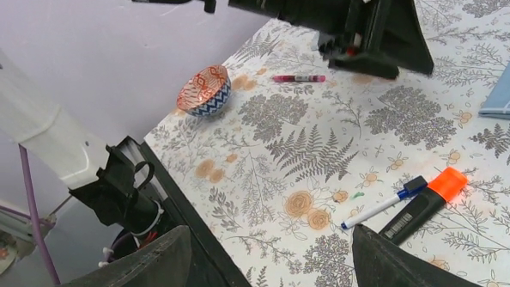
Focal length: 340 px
Question: If I widen the canvas only on the side opposite where the bright orange cap at <451, 180> lies relative to the gripper, do I extend the right or left edge?
Answer: Left

Question: If a tag for the gripper must sit beside it facing away from the bright orange cap at <451, 180>, should it go on the gripper's left or right side?
Answer: Left

